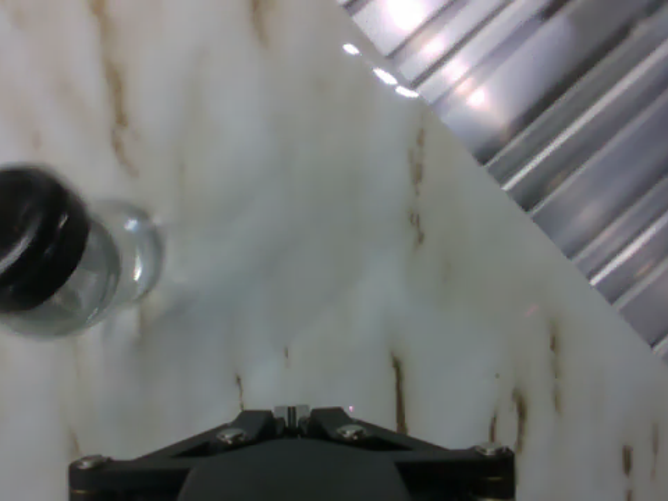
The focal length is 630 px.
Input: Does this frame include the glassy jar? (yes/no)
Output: yes
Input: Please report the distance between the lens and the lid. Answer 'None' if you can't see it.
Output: Around 250 millimetres.
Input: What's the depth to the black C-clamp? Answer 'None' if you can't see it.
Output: None
